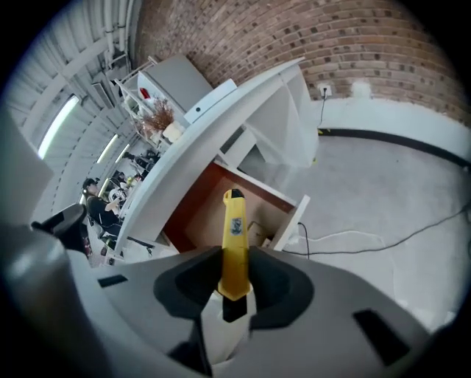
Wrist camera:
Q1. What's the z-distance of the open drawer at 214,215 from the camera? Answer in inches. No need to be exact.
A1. 16

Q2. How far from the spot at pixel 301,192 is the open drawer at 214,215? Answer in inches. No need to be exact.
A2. 27

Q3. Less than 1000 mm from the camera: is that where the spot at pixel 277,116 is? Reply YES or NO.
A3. YES

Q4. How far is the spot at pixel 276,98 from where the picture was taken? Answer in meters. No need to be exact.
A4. 0.50

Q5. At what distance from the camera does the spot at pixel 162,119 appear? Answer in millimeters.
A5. 438

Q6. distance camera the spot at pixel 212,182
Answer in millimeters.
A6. 428

